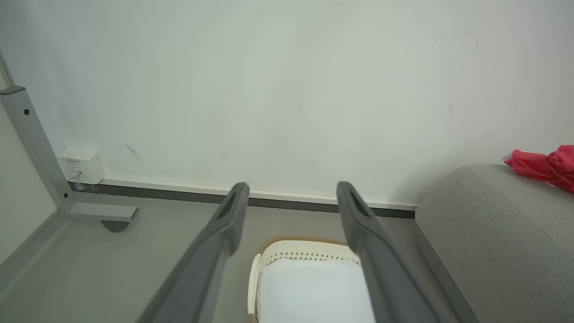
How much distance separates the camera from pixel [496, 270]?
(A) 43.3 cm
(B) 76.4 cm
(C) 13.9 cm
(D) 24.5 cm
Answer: A
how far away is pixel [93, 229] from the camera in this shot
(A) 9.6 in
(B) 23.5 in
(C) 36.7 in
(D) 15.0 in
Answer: B
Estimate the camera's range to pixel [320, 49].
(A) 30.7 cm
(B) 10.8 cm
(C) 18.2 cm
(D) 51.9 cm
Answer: D
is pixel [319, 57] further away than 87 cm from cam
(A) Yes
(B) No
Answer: B
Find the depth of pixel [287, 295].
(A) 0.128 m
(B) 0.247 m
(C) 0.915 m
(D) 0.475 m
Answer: D
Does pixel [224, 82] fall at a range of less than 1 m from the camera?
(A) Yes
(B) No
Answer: A
